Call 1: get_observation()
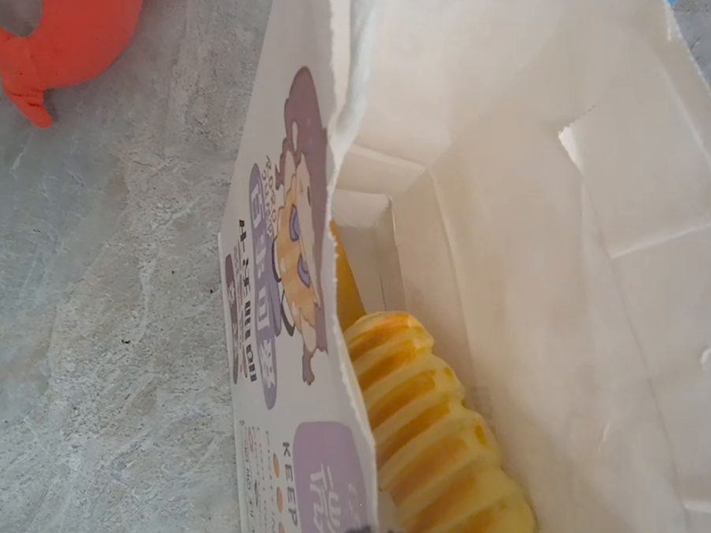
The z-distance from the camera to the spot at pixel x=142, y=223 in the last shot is 346 mm.
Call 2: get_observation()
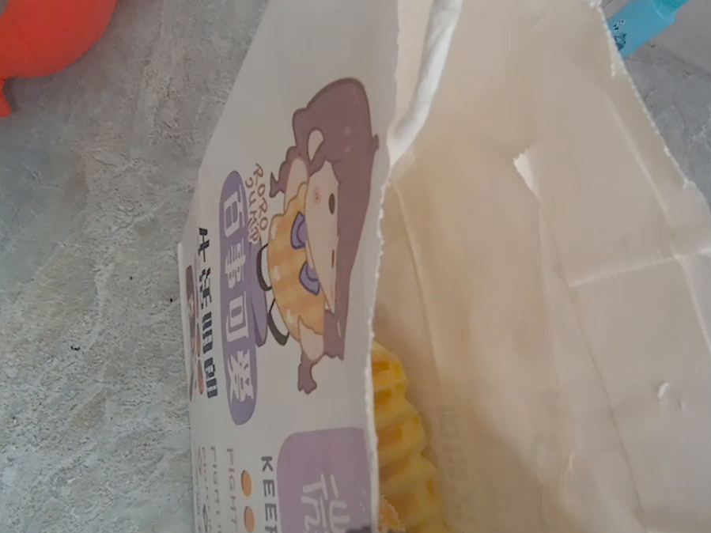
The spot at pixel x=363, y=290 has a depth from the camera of 105 mm.
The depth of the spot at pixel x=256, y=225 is 162 mm.
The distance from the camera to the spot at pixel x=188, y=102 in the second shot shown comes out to 365 mm.
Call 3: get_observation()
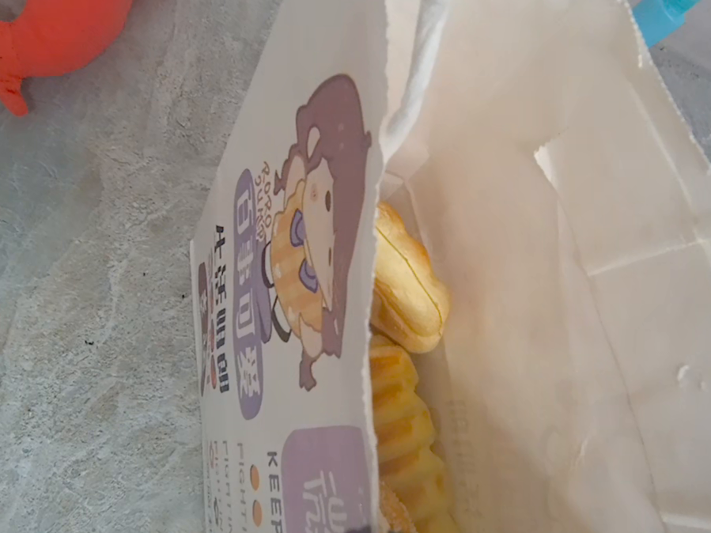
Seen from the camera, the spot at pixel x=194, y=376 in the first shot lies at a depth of 338 mm.
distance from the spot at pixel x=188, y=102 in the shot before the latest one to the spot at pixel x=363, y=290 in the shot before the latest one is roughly 306 mm
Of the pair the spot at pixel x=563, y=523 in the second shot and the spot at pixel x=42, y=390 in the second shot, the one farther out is the spot at pixel x=42, y=390 in the second shot.
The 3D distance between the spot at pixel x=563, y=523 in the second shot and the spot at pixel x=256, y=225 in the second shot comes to 148 mm.
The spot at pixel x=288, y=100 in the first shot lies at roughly 139 mm from the camera.
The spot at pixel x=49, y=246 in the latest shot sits 315 mm from the camera.
